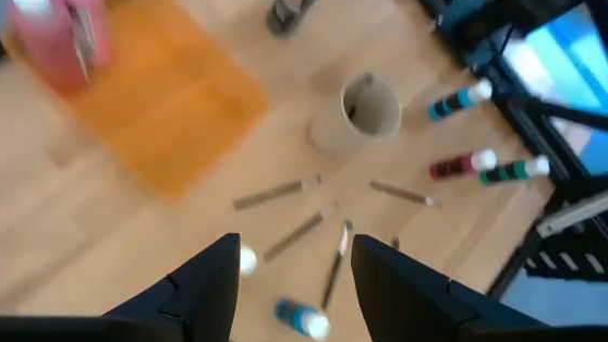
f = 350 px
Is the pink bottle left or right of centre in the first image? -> left
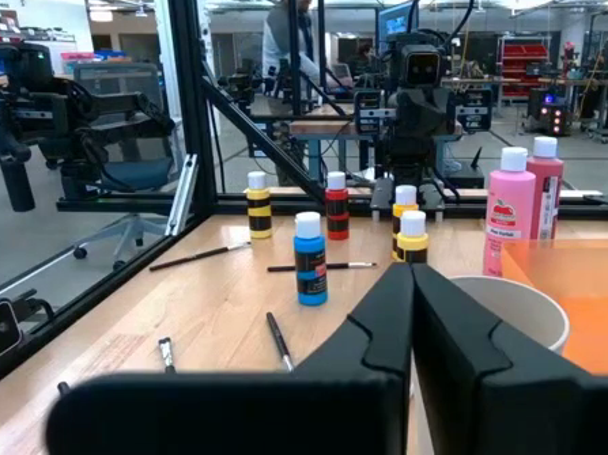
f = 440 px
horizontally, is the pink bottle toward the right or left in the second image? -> right
